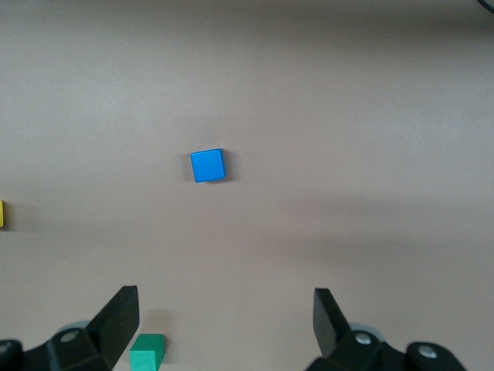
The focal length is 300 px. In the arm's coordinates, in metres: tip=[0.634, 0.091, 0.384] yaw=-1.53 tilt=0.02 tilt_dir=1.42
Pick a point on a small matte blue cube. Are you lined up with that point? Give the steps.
Small matte blue cube: at (208, 162)
Going straight down, the gripper lands at: (245, 195)
Offset right in the image ≈ -0.059 m
Offset up in the image ≈ 0.062 m
Image right, in the arm's axes = (cos(yaw), sin(yaw)) = (cos(-1.53), sin(-1.53)) = (0.041, -0.999)
Image up, in the arm's axes = (-sin(yaw), cos(yaw)) = (0.999, 0.041)
Move = offset right × image right + offset up × image up = -0.059 × (0.041, -0.999) + 0.062 × (0.999, 0.041) = (0.060, 0.061) m
New position = tip + move = (0.634, 0.091) + (0.060, 0.061) = (0.694, 0.152) m
Distance to move = √(0.060² + 0.061²) = 0.086 m
Lined up (within 0.02 m)? 0.086 ≥ 0.02, so no
